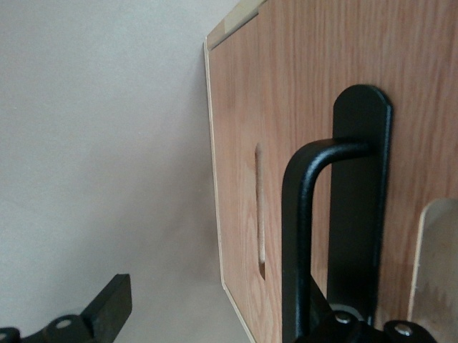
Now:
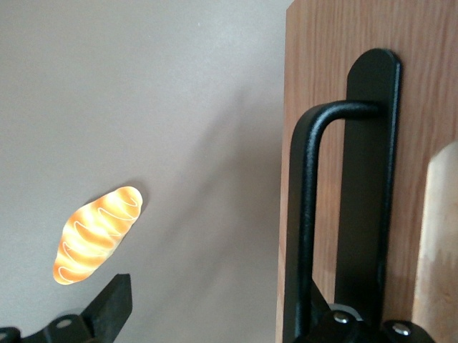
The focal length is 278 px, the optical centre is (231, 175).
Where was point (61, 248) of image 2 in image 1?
out of view
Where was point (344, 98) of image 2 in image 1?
moved
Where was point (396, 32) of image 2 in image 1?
moved
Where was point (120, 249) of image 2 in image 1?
out of view
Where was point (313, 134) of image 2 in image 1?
moved
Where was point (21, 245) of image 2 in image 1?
out of view
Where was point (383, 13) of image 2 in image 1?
moved
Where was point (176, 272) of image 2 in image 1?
[19, 303]
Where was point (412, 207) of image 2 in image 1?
moved
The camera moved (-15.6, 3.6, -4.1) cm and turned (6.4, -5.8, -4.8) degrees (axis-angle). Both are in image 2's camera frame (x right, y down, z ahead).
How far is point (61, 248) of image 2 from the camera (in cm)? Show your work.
In image 1: out of view, so can't triangulate
Depth by eye ≈ 30.9 cm
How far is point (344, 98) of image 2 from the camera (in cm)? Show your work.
In image 1: it moved, so can't triangulate
Depth by eye ≈ 12.8 cm
